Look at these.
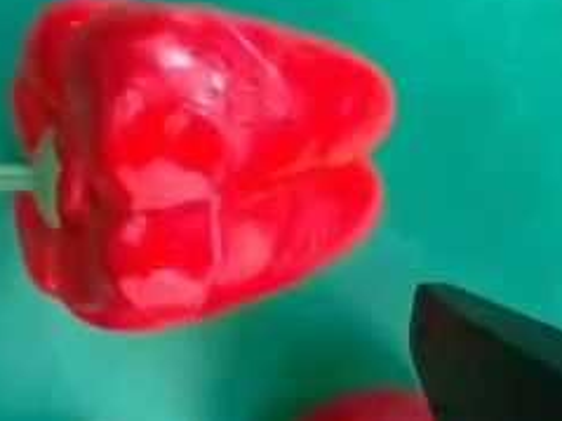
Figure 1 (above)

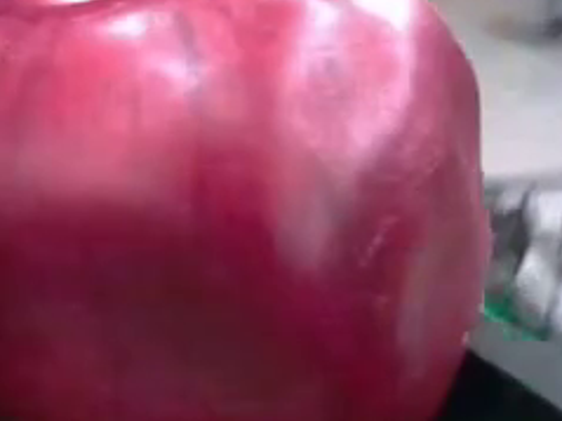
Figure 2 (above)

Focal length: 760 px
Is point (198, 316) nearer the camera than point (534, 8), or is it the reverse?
Point (198, 316)
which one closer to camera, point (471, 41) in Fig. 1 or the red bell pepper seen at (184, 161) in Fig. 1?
The red bell pepper seen at (184, 161) in Fig. 1
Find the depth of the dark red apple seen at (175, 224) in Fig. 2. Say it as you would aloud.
Six centimetres
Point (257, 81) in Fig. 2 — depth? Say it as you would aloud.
Seven centimetres
